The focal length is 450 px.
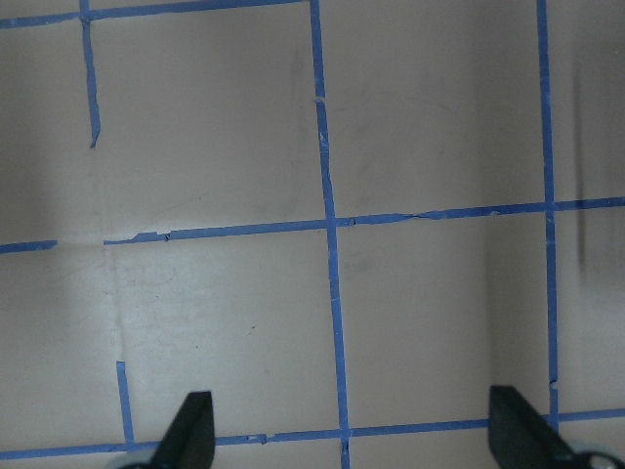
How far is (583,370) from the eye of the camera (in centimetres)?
50.6

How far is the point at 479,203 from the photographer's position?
49.1 cm

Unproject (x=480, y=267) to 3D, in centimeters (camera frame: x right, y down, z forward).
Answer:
(18.2, 3.6, 49.7)

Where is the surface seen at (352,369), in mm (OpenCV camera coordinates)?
(42, 151, 508)

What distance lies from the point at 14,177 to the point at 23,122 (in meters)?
0.060

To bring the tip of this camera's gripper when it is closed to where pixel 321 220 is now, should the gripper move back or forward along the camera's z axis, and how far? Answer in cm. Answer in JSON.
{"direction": "forward", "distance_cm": 33.4}

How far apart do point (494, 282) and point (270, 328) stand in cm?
25.2

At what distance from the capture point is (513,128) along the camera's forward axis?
0.484 m

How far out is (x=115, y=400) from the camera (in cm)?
51.4

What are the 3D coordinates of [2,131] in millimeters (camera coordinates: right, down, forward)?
(-338, -112, 489)

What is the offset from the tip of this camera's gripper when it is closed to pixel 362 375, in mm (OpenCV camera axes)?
(42, 100, 349)

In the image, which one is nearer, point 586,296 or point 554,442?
point 554,442

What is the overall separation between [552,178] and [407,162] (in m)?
0.156

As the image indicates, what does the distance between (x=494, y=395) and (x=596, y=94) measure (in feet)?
1.513

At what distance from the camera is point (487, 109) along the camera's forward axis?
0.482m

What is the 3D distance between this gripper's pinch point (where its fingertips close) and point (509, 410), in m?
0.054

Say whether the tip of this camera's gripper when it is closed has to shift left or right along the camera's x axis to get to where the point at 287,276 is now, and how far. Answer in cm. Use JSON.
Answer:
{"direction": "left", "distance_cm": 4.1}

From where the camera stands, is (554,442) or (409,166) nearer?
(554,442)

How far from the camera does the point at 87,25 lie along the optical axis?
47.8 cm

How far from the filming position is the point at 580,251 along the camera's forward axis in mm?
495

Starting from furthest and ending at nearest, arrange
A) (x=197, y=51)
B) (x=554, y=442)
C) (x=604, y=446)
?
(x=604, y=446) → (x=197, y=51) → (x=554, y=442)

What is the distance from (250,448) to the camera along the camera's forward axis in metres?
0.517

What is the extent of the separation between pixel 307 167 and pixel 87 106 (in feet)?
0.801

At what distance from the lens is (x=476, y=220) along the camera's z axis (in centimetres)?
49.2

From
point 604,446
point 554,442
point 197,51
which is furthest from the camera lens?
point 604,446

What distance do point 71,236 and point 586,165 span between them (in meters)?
0.564
